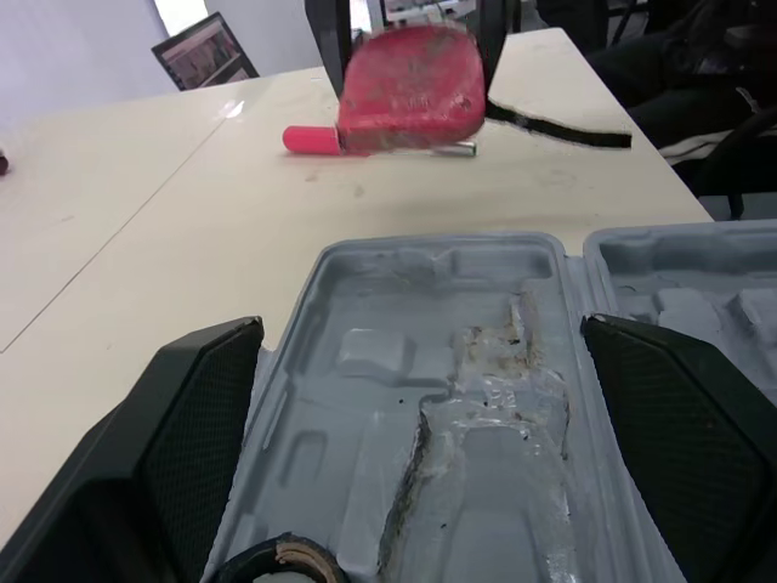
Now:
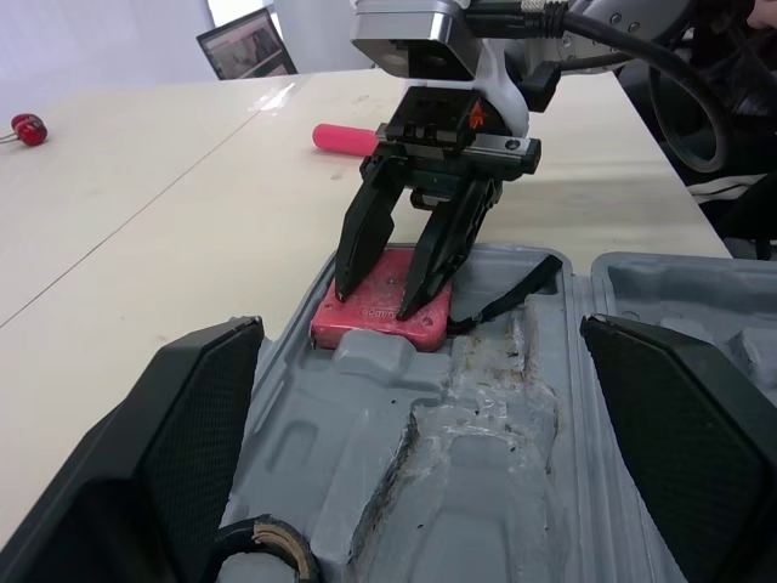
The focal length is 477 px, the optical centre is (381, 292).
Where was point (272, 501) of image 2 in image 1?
[291, 517]
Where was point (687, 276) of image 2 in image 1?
[678, 244]
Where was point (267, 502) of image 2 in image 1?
[286, 519]
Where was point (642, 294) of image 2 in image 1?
[635, 267]
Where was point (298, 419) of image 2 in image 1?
[305, 429]
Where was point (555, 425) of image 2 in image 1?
[566, 410]
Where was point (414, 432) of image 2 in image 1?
[426, 431]
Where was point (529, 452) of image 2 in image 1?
[543, 439]
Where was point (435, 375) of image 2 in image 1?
[440, 370]
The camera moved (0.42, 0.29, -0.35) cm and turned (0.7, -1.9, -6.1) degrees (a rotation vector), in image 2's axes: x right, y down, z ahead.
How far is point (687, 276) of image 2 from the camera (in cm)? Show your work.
Same point in image 1: (678, 244)
Lens distortion: too large to triangulate
Estimated depth ≈ 20.6 cm
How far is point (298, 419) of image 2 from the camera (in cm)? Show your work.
Same point in image 1: (305, 429)
Lens distortion: small
With the camera's turn undone = (305, 429) rotated by (-0.7, 1.9, 6.1) degrees = (306, 427)
Shift in x = 306 - 298 = 8 px, too small to triangulate
Estimated depth ≈ 18.8 cm
